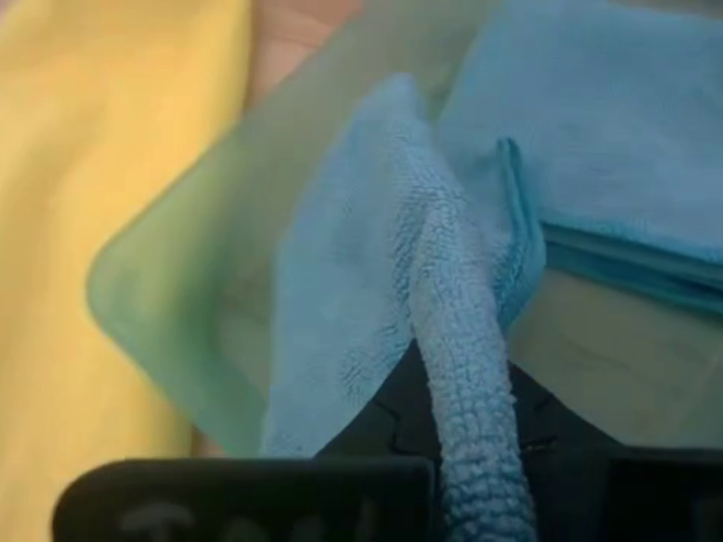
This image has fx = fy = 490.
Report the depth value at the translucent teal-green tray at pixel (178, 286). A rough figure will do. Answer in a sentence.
The camera's distance to the translucent teal-green tray at pixel (178, 286) comes out to 20cm.
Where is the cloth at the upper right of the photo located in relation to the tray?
The cloth at the upper right is on the tray.
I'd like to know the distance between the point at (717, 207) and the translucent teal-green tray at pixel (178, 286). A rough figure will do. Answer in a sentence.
The Euclidean distance from the point at (717, 207) to the translucent teal-green tray at pixel (178, 286) measures 20cm.
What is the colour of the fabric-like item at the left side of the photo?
The item at the left side is yellow.
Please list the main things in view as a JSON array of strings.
["blue cloth held by the gripper", "folded blue cloth", "translucent green tray", "yellow fabric-like item", "black gripper"]
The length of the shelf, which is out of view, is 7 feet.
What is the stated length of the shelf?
7 feet
